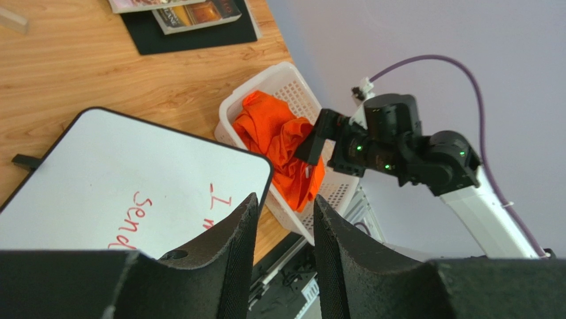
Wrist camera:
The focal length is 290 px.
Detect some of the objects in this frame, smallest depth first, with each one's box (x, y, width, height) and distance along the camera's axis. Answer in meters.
1. white whiteboard: [0, 108, 272, 150], 0.377 m
2. black mat: [121, 0, 136, 55], 0.546 m
3. white plastic basket: [214, 62, 145, 183], 0.674 m

